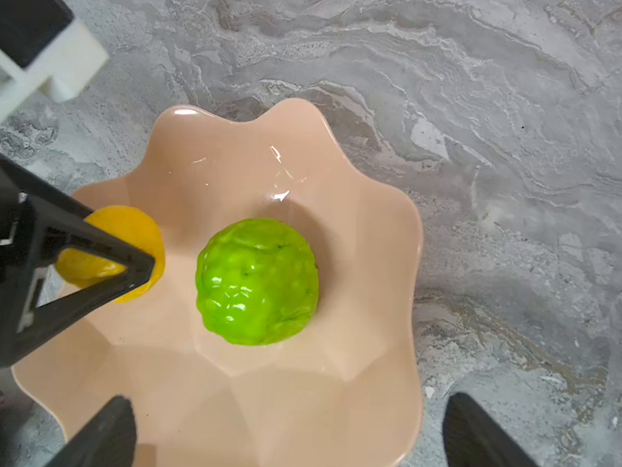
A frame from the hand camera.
| range to the small yellow plastic fruit @ [120, 220] | 22.0 cm |
| distance from the shiny peach wavy bowl @ [267, 427] to the bumpy green ball @ [256, 264] | 9.9 cm |
| width (the bumpy green ball) | 6.9 cm |
